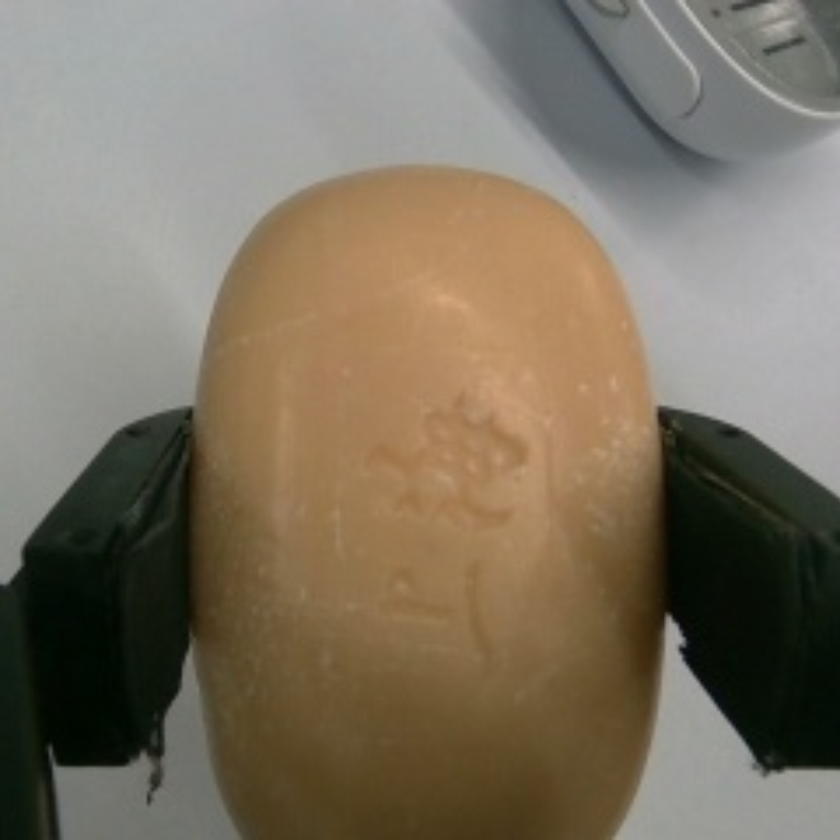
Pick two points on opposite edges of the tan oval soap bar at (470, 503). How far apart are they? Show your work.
True size ≈ 5.2 cm
Opposite edges: (194, 503), (659, 503)
Size in pixels = 659 - 194 = 465 px
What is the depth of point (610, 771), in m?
0.080
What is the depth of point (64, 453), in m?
0.196
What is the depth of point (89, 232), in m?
0.210
